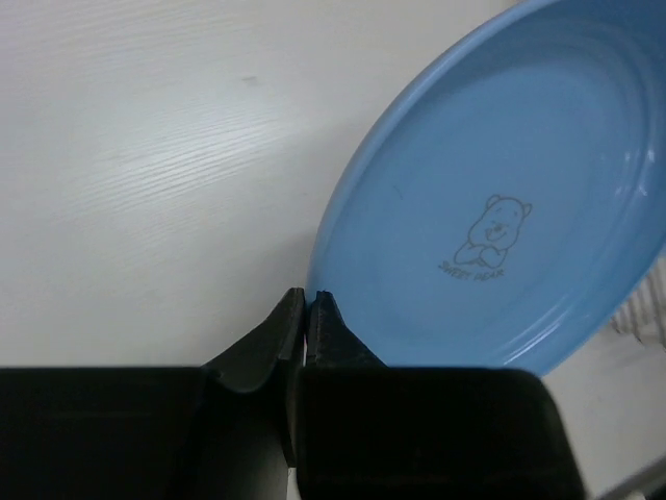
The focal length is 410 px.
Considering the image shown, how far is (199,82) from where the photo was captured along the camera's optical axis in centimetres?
32.7

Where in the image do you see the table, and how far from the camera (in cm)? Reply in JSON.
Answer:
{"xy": [156, 177], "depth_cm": 32.0}

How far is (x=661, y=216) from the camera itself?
0.664ft

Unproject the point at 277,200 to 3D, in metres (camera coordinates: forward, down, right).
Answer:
(0.348, -0.045, -0.041)

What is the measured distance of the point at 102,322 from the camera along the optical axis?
1.032 ft

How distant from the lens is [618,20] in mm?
143

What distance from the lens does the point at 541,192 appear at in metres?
0.185

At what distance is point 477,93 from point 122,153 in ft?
0.888

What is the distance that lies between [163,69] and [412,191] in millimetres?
257

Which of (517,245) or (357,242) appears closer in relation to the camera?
(357,242)

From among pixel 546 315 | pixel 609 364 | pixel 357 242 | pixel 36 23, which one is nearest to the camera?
pixel 357 242

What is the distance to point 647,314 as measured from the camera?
468mm

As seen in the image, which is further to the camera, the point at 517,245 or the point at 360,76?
the point at 360,76

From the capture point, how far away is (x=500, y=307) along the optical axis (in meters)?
0.218

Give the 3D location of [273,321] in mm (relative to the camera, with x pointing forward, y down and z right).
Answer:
(110, 18, -14)

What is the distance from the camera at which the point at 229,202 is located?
1.103ft

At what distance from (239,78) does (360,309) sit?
247 millimetres

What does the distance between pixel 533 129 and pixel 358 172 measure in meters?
0.083

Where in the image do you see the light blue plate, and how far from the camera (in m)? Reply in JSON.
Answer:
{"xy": [500, 208], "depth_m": 0.181}
